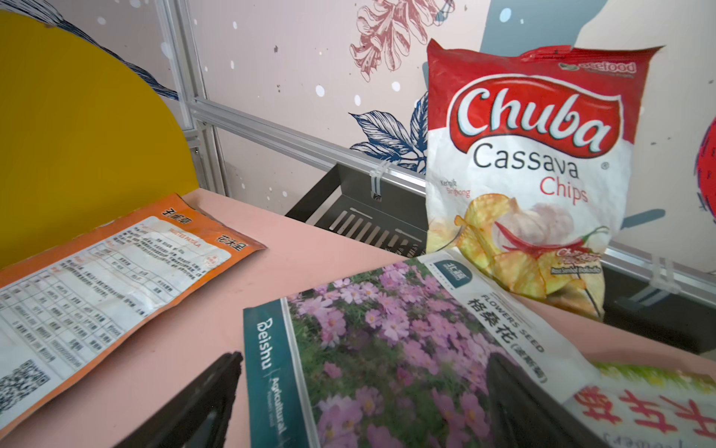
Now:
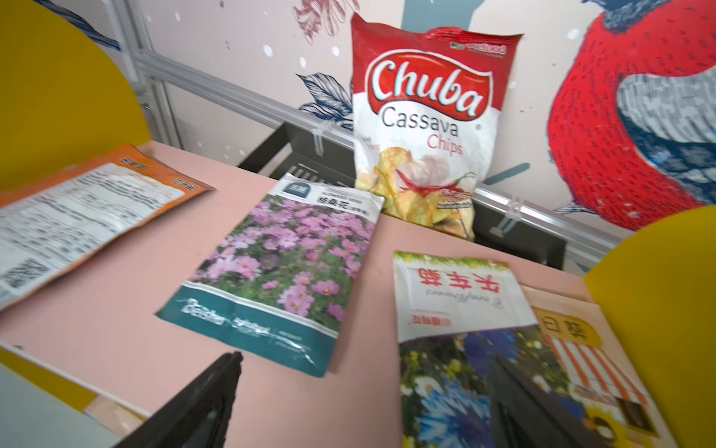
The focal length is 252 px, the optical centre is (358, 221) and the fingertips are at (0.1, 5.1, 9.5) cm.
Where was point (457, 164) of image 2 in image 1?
[583, 216]
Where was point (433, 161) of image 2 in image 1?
[550, 212]
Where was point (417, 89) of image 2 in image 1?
[522, 121]
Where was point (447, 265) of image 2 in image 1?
[608, 376]
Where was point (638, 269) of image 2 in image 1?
out of view
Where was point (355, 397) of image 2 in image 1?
out of view
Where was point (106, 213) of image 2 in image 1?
[137, 286]
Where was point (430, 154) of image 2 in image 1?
[546, 202]
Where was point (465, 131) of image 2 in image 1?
[588, 172]
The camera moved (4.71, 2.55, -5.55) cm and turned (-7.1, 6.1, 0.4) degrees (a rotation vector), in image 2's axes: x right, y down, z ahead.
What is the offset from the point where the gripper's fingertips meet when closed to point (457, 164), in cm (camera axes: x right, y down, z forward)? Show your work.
In image 1: (583, 216)
Lens distortion: small
With the camera's turn undone = (583, 216) rotated by (7.1, -6.1, -0.4) degrees = (541, 185)
Parallax in x = 541 - 457 = 84 px
Pixels from centre = 541 - 358 = 183 px
Depth = (focal length * move right - pixels from centre * move ahead) / parallax = (252 * 4.71 - 183 * (-5.55)) / 84 = (1186.92 - (-1015.65)) / 84 = 2202.57 / 84 = 26.2 cm
Right of the camera: about 10.3 cm
Down from the camera: about -5.5 cm
From the fingertips = (right, down, depth) - fingertips = (10.3, -5.5, 26.2) - (0.1, 5.1, 9.5) = (10.2, -10.6, 16.7) cm
Would closing now pinch that exact spot? no
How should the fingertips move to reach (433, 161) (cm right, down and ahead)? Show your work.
In image 1: (550, 212)
Lens distortion: small
With the camera's turn undone = (550, 212) rotated by (7.1, -6.1, -0.4) degrees = (512, 181)
Parallax in x = 512 - 433 = 79 px
Pixels from centre = 512 - 358 = 154 px
Depth = (focal length * move right - pixels from centre * move ahead) / parallax = (252 * 4.71 - 154 * (-5.55)) / 79 = (1186.92 - (-854.7)) / 79 = 2041.62 / 79 = 25.8 cm
Right of the camera: about 7.6 cm
Down from the camera: about -5.7 cm
From the fingertips = (right, down, depth) - fingertips = (7.6, -5.7, 25.8) - (0.1, 5.1, 9.5) = (7.5, -10.8, 16.3) cm
Would closing now pinch that exact spot? no
